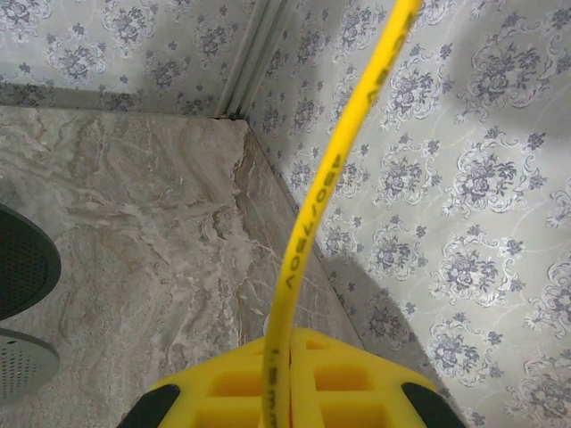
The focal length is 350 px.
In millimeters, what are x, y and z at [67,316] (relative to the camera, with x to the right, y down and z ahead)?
(-193, 90, 304)

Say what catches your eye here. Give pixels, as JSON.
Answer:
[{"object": "yellow cable", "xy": [308, 241]}]

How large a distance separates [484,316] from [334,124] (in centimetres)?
27.4

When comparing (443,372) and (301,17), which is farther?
(301,17)

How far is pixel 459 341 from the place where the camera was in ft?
1.107

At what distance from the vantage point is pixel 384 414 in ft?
0.187

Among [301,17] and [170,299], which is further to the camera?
[301,17]

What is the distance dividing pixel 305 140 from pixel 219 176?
0.428ft

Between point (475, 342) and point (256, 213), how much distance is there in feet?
0.955

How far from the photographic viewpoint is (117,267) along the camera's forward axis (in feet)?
1.146

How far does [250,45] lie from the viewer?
533mm

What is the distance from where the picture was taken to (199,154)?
493 mm

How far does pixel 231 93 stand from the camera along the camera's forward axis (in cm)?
59.6

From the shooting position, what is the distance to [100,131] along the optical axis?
44.1cm

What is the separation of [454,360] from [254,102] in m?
0.471

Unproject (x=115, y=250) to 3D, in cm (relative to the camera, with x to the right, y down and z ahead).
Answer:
(-17.7, 3.7, 35.9)

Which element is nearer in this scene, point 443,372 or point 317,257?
point 443,372

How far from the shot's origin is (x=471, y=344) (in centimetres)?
32.8
